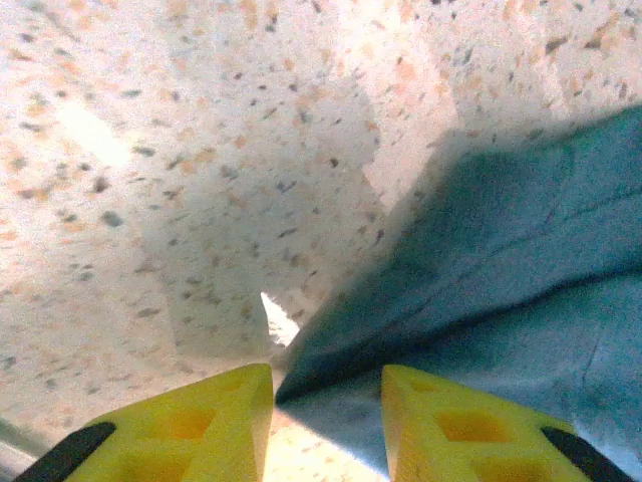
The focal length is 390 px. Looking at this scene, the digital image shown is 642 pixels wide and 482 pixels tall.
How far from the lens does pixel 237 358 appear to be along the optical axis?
99mm

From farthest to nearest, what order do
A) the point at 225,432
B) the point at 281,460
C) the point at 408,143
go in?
the point at 281,460 → the point at 408,143 → the point at 225,432

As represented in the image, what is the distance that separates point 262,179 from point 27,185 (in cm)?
4.5

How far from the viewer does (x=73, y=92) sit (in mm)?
69

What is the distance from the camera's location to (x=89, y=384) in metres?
0.095

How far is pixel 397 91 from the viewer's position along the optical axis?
3.07 inches

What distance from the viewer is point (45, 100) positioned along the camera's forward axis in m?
0.069

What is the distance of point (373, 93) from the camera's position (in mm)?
77

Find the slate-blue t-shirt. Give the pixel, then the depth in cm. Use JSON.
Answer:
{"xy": [522, 261], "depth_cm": 9.3}

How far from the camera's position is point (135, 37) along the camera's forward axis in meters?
0.067

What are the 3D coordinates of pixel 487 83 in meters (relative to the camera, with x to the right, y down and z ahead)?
(0.034, -0.032, 0.080)

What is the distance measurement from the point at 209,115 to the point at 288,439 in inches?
3.61

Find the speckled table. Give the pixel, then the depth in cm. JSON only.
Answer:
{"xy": [181, 151], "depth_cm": 7.6}

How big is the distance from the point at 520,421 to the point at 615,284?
0.188 ft

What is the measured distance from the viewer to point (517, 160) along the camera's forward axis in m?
0.084

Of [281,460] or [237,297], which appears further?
[281,460]

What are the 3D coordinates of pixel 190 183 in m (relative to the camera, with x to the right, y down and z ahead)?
(-0.026, -0.012, 0.079)

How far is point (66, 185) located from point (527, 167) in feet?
0.312

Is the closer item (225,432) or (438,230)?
(225,432)
